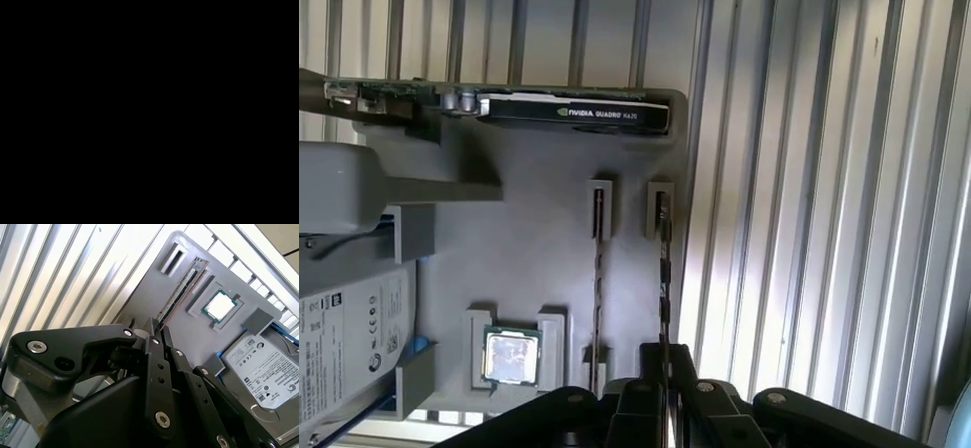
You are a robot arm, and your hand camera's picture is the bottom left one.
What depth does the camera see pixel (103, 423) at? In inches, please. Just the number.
2.3

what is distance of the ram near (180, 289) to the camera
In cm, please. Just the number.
14.0

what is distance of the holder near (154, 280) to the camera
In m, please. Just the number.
0.242

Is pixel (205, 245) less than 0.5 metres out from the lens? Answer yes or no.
Yes.

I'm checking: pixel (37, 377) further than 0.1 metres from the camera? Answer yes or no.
No.

